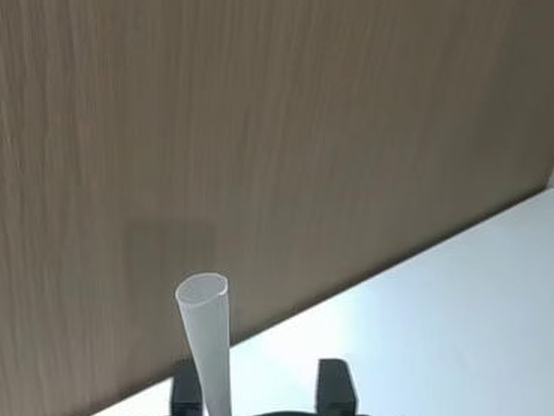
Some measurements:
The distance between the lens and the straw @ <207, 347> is 12 cm.
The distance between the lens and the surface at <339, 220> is 42 cm.
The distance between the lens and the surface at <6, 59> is 21 cm.
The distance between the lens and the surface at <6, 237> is 24 cm.
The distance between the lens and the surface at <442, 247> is 56 cm.
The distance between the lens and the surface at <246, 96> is 30 cm.
